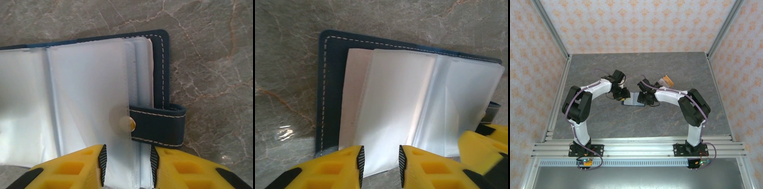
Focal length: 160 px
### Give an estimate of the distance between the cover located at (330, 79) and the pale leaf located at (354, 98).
0.7 inches.

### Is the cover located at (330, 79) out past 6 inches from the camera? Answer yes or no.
No.

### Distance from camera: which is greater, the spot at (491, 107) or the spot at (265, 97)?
The spot at (491, 107).

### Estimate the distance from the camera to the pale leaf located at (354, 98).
3.6 inches.

